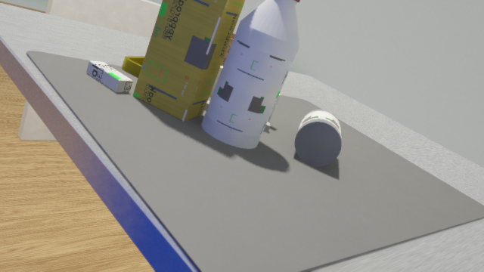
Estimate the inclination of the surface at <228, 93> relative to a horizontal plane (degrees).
90°
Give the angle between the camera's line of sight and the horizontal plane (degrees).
18°
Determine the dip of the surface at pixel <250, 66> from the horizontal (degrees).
90°
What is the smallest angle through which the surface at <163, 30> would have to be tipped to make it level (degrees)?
90°
